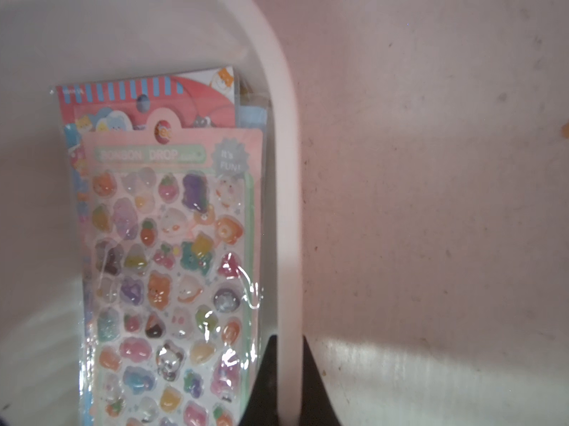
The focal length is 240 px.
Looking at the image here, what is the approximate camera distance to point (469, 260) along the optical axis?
10.6cm

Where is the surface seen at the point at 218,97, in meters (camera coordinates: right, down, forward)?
(-0.029, -0.047, 0.105)

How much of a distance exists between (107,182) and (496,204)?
178 mm

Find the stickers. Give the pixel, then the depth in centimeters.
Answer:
(174,239), 11.4 centimeters

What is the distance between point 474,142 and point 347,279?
0.080 metres

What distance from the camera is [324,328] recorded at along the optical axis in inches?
4.86

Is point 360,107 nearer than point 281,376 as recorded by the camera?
No

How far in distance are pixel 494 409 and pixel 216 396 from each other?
0.130m

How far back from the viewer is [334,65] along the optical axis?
0.114 meters

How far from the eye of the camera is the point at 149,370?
125 millimetres

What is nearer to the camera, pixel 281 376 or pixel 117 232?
pixel 281 376

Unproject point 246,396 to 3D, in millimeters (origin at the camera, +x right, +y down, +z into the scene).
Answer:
(-19, 85, 120)

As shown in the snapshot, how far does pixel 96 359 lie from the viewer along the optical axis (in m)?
0.132

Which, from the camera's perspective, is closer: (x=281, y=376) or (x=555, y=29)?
(x=281, y=376)

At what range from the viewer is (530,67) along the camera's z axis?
9.7 centimetres

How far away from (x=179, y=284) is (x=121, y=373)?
62 millimetres

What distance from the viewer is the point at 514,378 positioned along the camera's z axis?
0.104 m

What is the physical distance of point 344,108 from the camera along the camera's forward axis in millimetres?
114
